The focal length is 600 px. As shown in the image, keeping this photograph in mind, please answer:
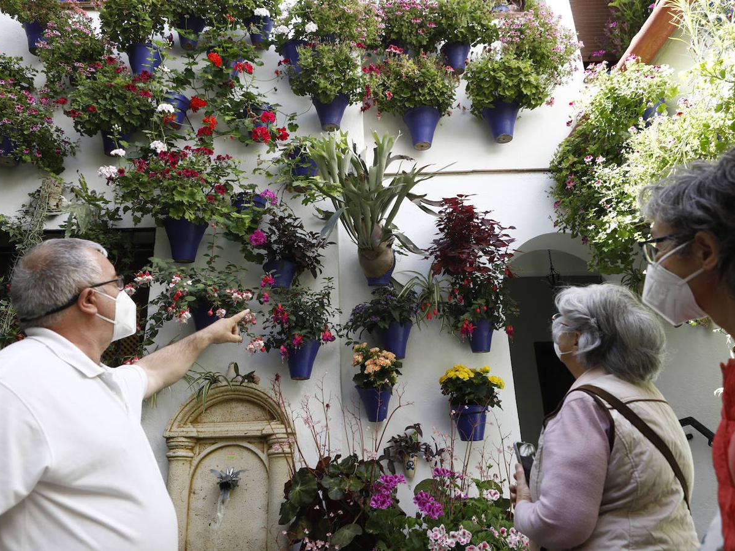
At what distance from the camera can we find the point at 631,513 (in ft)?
5.36

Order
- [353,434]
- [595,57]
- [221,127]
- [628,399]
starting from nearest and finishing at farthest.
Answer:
[628,399]
[353,434]
[221,127]
[595,57]

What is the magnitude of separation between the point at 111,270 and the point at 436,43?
372 centimetres

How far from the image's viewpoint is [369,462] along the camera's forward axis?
3285 mm

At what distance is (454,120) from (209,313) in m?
2.47

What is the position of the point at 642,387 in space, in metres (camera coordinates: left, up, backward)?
(-0.86, -0.35, -1.86)

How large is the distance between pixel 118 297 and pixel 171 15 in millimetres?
3381

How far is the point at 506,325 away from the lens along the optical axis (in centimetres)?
404

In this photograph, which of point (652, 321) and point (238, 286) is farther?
point (238, 286)

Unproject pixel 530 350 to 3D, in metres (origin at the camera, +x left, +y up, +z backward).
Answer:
(-1.86, -0.85, -6.78)

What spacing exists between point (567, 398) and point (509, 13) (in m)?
4.11

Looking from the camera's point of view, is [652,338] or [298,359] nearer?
[652,338]

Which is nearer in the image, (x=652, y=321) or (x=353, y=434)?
(x=652, y=321)

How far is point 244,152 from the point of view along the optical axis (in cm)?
446

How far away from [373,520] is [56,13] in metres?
4.44

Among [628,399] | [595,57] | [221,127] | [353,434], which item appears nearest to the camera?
[628,399]

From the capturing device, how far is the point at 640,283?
3.93 metres

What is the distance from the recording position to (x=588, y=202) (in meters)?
4.06

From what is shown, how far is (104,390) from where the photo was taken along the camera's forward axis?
1.79 m

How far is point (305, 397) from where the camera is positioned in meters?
3.86

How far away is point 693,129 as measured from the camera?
3.21 meters

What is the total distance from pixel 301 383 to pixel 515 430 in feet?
4.71

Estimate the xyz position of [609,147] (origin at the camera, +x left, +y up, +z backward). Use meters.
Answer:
(-1.68, 0.89, -4.13)
